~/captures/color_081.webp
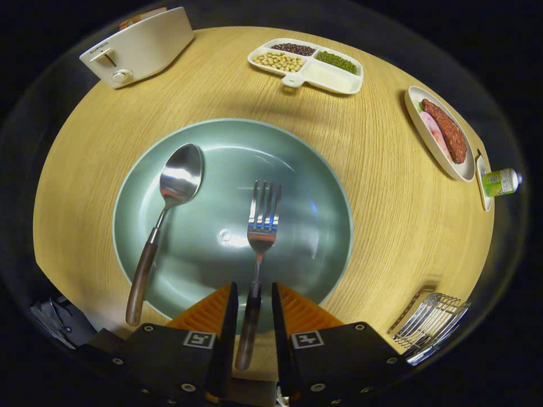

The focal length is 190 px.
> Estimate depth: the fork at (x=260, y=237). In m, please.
0.16 m
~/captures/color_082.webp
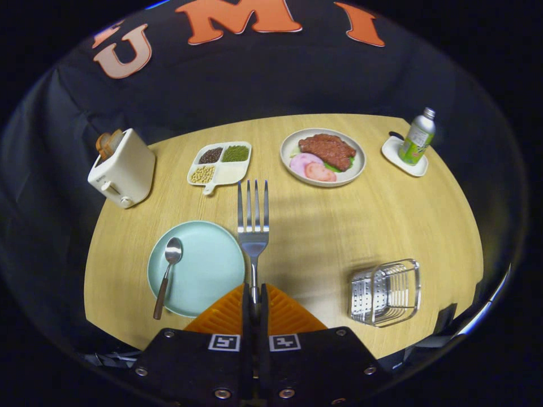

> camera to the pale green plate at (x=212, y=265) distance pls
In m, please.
0.32 m
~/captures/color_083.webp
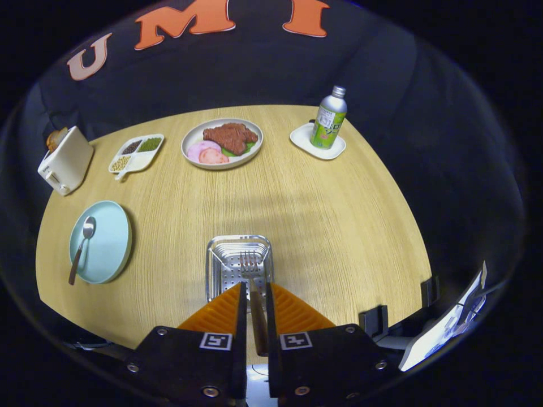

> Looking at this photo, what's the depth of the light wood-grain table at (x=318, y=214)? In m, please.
0.36 m
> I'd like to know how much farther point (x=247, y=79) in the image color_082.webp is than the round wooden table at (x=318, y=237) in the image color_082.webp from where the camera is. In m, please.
0.17 m
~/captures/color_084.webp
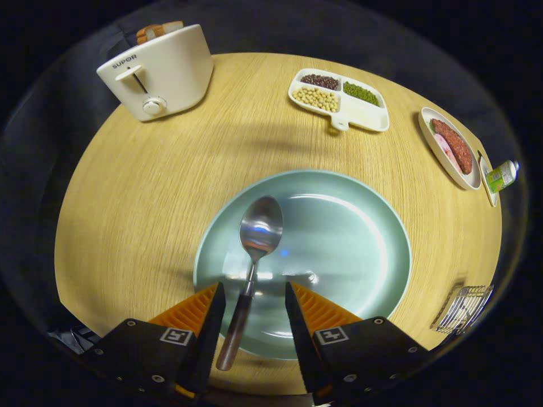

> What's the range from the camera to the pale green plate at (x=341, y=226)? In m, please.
0.18 m
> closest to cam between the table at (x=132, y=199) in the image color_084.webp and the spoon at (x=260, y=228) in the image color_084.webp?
the spoon
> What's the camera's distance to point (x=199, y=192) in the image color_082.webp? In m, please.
0.44 m
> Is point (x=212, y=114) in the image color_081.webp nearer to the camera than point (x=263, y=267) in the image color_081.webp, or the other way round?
point (x=263, y=267) in the image color_081.webp
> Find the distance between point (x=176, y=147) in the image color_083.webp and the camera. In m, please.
0.45 m
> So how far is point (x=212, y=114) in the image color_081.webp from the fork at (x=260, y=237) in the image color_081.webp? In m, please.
0.16 m
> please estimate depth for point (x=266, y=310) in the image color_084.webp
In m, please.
0.15 m
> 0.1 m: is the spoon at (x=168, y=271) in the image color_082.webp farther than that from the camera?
yes
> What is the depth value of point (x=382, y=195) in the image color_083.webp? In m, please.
0.40 m
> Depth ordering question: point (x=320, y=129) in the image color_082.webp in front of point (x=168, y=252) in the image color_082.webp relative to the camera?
no
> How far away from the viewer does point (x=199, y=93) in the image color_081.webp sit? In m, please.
0.19 m
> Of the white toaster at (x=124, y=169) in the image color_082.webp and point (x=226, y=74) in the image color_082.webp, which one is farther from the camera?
point (x=226, y=74) in the image color_082.webp
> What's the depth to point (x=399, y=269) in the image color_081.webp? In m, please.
0.18 m
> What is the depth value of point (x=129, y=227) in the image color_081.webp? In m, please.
0.14 m
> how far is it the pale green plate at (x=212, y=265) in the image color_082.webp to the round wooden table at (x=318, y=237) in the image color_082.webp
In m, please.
0.21 m
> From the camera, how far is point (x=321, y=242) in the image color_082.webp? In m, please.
0.33 m
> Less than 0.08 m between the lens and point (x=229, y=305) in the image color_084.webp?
no
